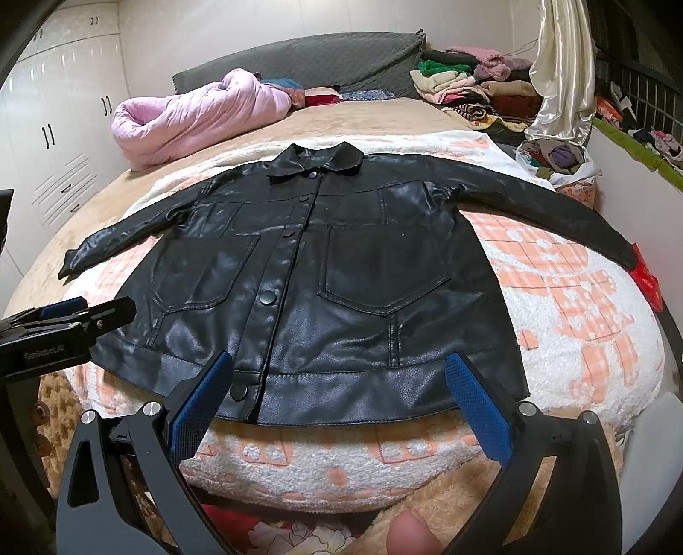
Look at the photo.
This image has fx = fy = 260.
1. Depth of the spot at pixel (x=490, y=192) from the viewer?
0.342 metres
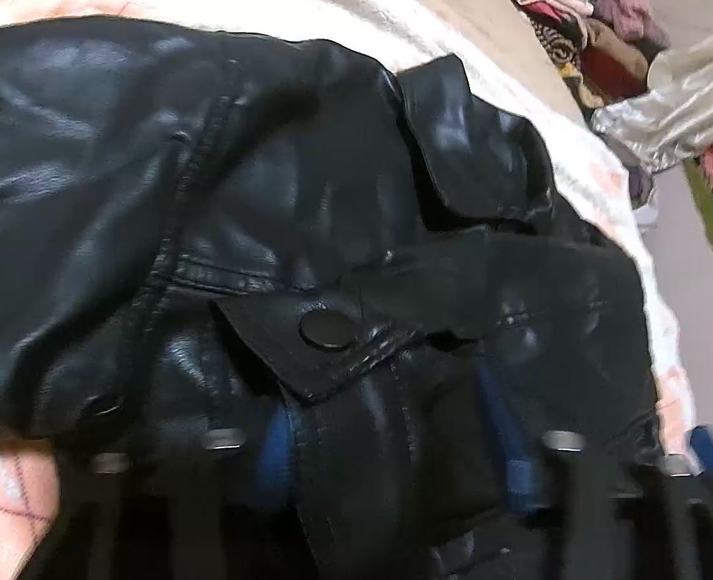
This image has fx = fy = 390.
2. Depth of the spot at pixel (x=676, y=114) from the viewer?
1.207 metres
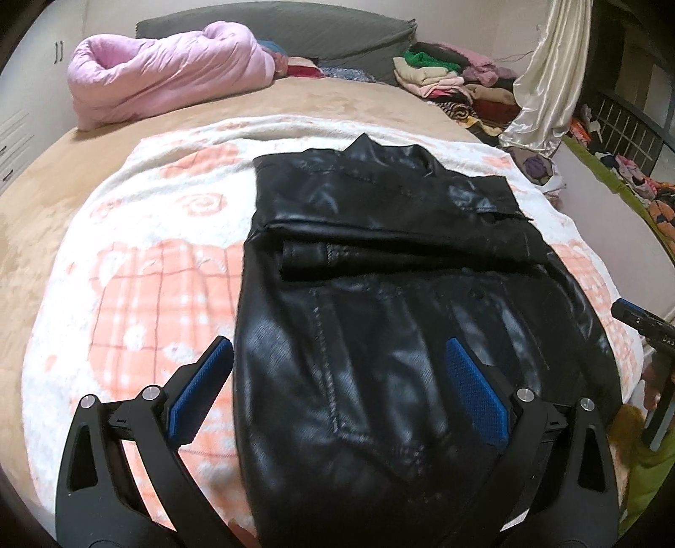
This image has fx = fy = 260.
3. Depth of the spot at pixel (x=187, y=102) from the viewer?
0.653 metres
